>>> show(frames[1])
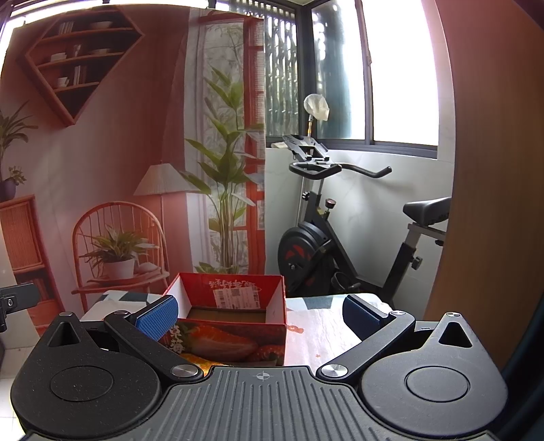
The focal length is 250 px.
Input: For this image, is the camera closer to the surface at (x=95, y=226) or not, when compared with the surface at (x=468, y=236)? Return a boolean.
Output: false
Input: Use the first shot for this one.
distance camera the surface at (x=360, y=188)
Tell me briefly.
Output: Depth: 1.365 m.
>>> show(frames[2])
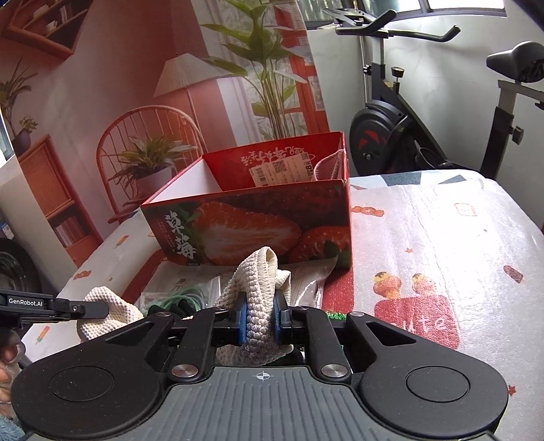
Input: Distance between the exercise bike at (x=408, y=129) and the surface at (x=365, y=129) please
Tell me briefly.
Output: Roughly 0.288 m.
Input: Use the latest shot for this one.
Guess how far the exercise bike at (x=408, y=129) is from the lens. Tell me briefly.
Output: Depth: 0.811 m.
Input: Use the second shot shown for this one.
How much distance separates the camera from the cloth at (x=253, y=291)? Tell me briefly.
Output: 0.125 m, roughly.
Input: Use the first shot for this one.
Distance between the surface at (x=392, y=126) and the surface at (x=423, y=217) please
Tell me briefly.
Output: I get 0.798 m.
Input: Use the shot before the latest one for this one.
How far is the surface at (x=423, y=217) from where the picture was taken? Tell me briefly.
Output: 0.740 m, roughly.
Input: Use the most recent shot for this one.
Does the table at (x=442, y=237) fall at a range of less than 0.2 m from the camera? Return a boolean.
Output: false
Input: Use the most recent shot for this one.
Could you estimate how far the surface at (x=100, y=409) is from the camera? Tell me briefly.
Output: Estimated at 0.037 m.
